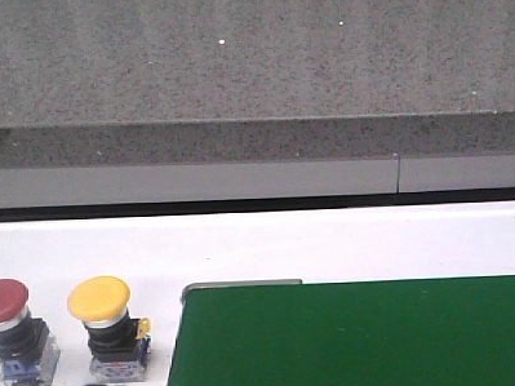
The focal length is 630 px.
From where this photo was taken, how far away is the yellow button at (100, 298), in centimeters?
40.7 cm.
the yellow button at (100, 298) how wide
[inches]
1.4 in.
